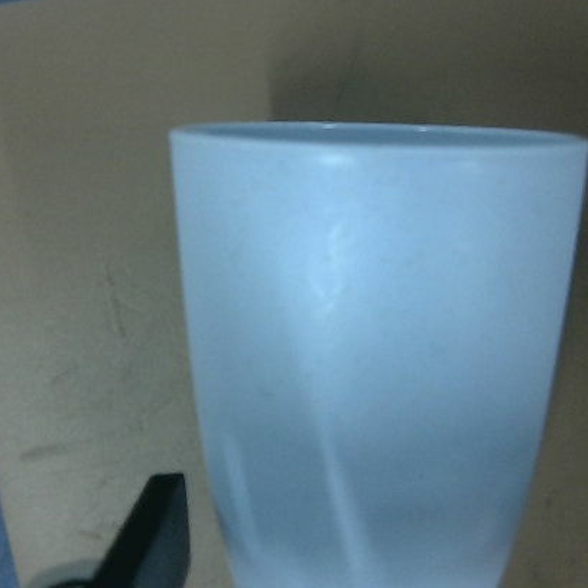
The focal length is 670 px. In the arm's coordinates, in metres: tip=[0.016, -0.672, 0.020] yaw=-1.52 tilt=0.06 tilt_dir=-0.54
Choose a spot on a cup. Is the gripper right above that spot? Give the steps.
Cup: at (377, 269)
Where the gripper would land: (386, 484)
Offset right in the picture ≈ -0.006 m
Offset up in the picture ≈ 0.057 m
Picture right, in the arm's axes = (cos(yaw), sin(yaw)) = (cos(-1.52), sin(-1.52)) = (0.051, -0.999)
Picture up, in the arm's axes = (-sin(yaw), cos(yaw)) = (0.999, 0.051)
Move = offset right × picture right + offset up × picture up = -0.006 × (0.051, -0.999) + 0.057 × (0.999, 0.051) = (0.057, 0.009) m
New position = tip + move = (0.016, -0.672) + (0.057, 0.009) = (0.073, -0.663) m
Distance to move = √(0.057² + 0.009²) = 0.058 m
Lined up (within 0.02 m)? 0.058 ≥ 0.02, so no
